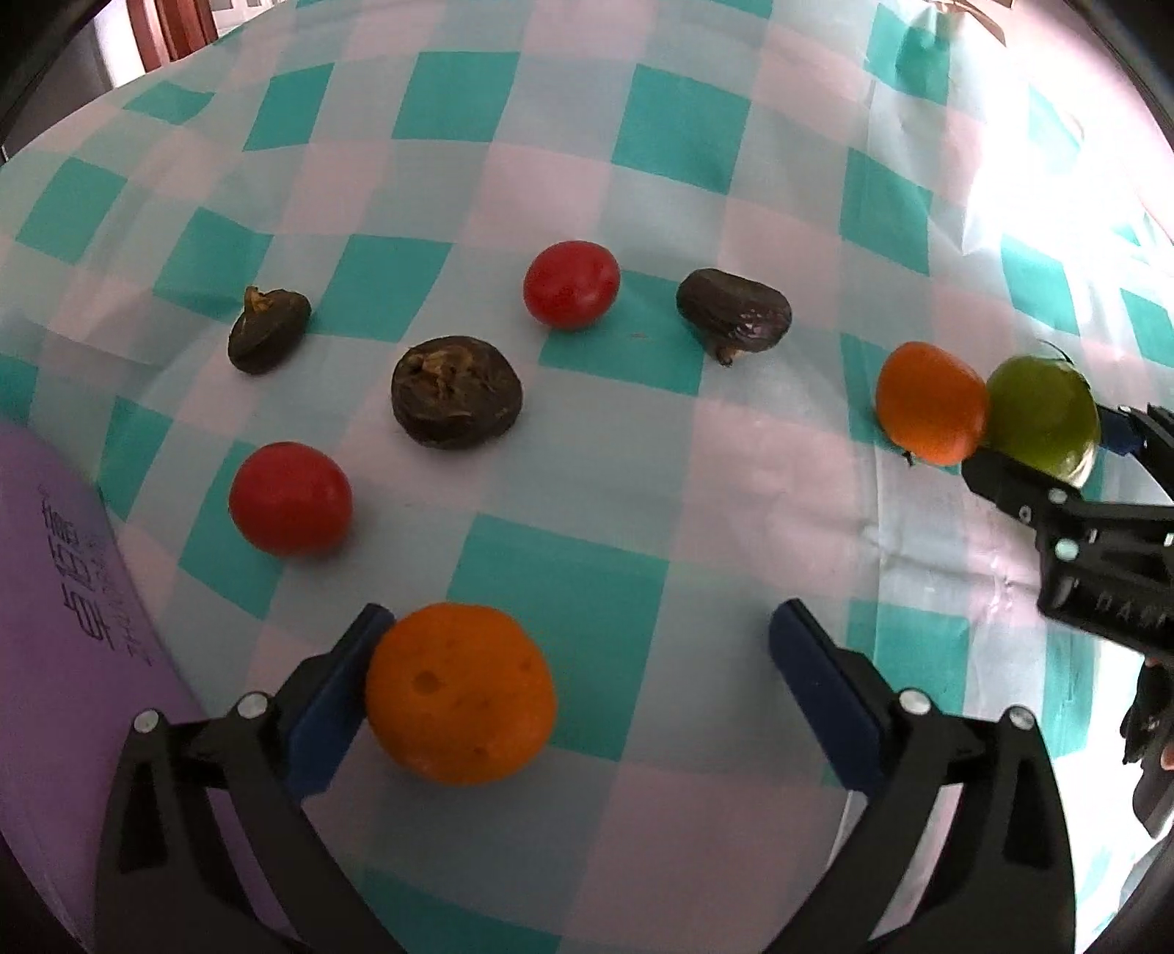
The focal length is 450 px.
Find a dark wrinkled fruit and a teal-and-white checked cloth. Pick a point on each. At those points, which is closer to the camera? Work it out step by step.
Dark wrinkled fruit: pixel (457, 401), depth ~ 10.3 cm
Teal-and-white checked cloth: pixel (660, 133), depth ~ 13.9 cm
Comparison: 10.3 < 13.9
Answer: dark wrinkled fruit
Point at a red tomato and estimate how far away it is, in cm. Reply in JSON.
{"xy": [290, 497], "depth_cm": 8.9}
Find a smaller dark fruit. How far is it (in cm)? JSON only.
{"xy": [267, 331], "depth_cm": 12.9}
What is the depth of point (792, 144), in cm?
13.4
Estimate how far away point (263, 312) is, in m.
0.128
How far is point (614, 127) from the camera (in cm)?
14.0
